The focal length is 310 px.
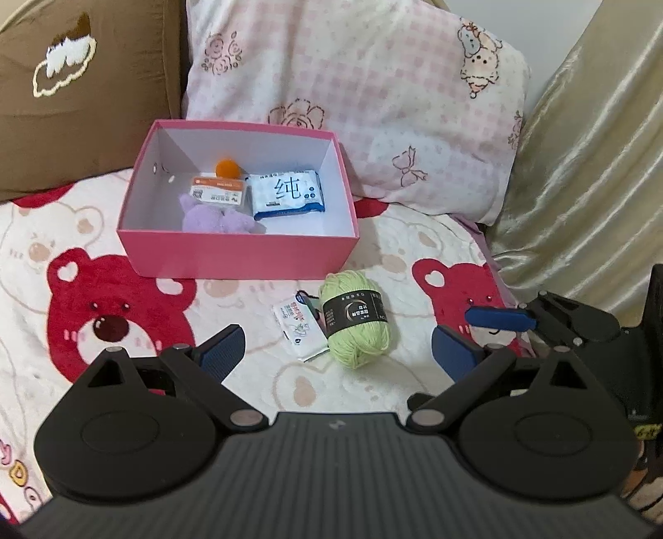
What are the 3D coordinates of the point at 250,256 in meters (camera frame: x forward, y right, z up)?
(0.358, -0.100, -0.001)

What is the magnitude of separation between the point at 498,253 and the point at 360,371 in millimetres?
707

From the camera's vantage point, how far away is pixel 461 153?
51.2 centimetres

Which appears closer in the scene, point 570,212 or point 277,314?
point 277,314

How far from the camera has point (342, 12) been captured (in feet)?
1.15

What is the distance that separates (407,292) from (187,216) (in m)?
0.34

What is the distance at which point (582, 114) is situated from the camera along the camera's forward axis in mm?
554

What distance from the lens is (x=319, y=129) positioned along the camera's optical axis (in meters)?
0.47

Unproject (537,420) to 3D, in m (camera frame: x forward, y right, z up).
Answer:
(0.049, 0.044, -0.036)

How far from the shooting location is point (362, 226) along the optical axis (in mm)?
515

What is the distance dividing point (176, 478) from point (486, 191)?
0.63 m

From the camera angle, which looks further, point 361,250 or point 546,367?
point 361,250

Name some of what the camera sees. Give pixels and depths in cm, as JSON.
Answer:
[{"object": "green yarn ball", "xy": [356, 319], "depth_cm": 35.1}, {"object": "small white packet", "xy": [301, 327], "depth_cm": 37.6}, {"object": "pink checked pillow", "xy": [373, 104], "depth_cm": 45.9}, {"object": "blue-and-white wipes pack", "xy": [288, 194], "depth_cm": 48.0}, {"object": "orange-and-white card packet", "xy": [218, 193], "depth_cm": 42.6}, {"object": "pink box", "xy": [235, 252], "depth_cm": 34.6}]

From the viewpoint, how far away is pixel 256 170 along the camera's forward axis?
49.6cm

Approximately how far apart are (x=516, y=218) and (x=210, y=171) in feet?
2.75

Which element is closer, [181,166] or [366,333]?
[366,333]

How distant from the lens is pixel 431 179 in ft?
1.72

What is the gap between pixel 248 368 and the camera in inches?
13.57
